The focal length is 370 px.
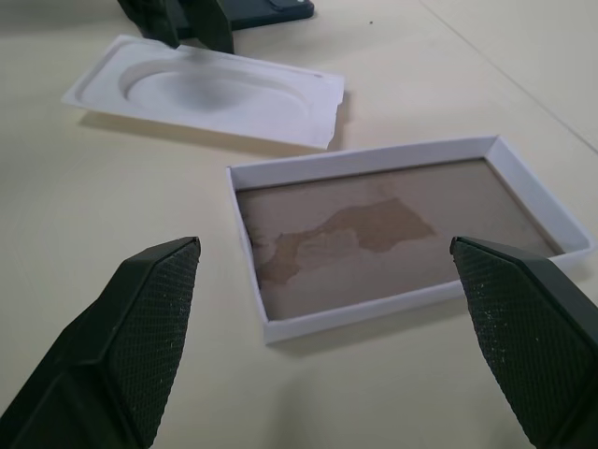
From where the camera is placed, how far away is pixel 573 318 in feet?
0.198

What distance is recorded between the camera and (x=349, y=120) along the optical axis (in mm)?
268

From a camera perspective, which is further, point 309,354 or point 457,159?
point 457,159

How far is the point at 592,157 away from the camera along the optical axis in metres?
0.267

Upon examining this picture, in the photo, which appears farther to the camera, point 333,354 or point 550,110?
point 550,110

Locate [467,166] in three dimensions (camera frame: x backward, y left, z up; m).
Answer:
(-0.246, -0.117, 0.038)

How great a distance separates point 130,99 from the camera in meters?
0.260

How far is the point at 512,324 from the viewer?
2.93 inches

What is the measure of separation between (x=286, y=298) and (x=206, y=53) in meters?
0.209

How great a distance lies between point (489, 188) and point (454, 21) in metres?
0.256

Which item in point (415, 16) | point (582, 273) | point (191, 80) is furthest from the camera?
point (415, 16)

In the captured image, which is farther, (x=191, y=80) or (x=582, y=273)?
(x=191, y=80)

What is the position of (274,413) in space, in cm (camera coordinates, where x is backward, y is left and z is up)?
(-14.3, 0.8, -7.4)

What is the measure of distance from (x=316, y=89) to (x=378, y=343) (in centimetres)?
19.8

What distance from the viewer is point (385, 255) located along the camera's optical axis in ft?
0.647

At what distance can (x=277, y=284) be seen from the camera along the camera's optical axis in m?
0.179

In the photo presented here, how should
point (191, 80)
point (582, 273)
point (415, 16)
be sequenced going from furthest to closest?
point (415, 16), point (191, 80), point (582, 273)

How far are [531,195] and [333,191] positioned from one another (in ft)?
0.421

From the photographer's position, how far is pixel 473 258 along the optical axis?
0.302 feet

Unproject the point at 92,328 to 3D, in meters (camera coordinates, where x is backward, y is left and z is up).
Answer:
(-0.059, 0.032, -0.017)

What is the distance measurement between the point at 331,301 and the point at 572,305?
12.0 centimetres

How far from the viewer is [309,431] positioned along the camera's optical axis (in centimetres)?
14.1

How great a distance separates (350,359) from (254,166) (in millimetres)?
115
